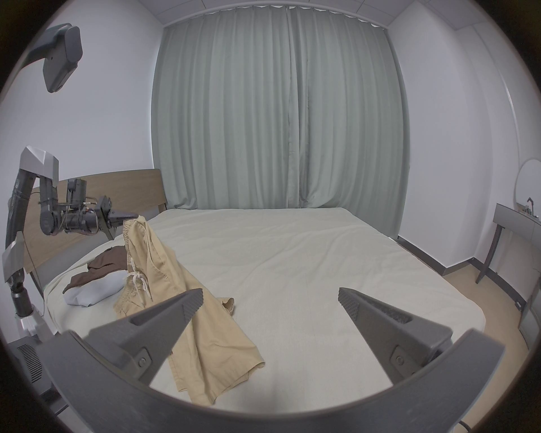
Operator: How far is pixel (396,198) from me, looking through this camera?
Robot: 1.31 m or so.
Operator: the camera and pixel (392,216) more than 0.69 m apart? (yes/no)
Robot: Yes
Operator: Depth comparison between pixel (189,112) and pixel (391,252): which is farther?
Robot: Pixel (189,112), it's more distant.
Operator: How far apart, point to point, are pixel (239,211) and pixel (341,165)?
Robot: Around 1.08 m.
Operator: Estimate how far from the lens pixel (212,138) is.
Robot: Somewhere near 1.26 m.
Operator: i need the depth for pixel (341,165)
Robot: Approximately 1.28 m.
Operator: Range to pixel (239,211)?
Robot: Pixel (239,211) sits about 1.39 m away.
